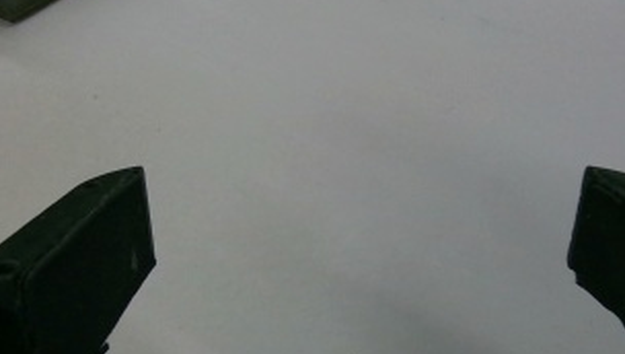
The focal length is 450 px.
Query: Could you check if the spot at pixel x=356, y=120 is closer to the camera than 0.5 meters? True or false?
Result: True.
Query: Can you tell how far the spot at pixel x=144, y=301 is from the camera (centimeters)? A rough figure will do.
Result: 15 centimeters.
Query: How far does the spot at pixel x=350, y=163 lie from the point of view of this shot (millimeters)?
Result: 183 millimeters.
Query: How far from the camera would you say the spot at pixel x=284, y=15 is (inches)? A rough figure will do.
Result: 10 inches.
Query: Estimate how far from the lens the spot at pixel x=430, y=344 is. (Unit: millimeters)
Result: 137 millimeters.
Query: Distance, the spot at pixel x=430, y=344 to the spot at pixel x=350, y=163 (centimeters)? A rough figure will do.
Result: 8 centimeters.
